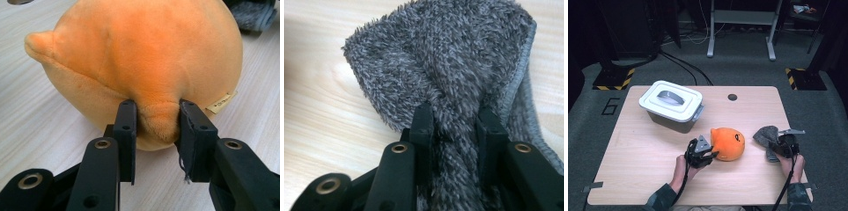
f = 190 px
Say which is more distant from the camera: the point at (298, 88) or the point at (371, 74).
The point at (298, 88).
Depth to the grey fuzzy cloth at (455, 56), please. Roughly is fine.
0.10 m.
Who is nearer to the camera, the point at (302, 34) or the point at (403, 85)?
The point at (403, 85).
The point at (440, 170) and the point at (355, 163): which of them is farther from the lens?
The point at (355, 163).
What distance separates the point at (489, 70) from the camera? Roughly is fine.
0.10 m.
If you measured straight from the point at (302, 34) to the grey fuzzy cloth at (455, 56) with a ruler, what would you get? Roughly is fine.
0.17 m.
Next, the distance between the point at (298, 88) and the point at (371, 74). Roughly is fine.
0.08 m.
Between the point at (355, 163) and the point at (403, 85), what's the distance? Roughly is fine.
0.06 m.
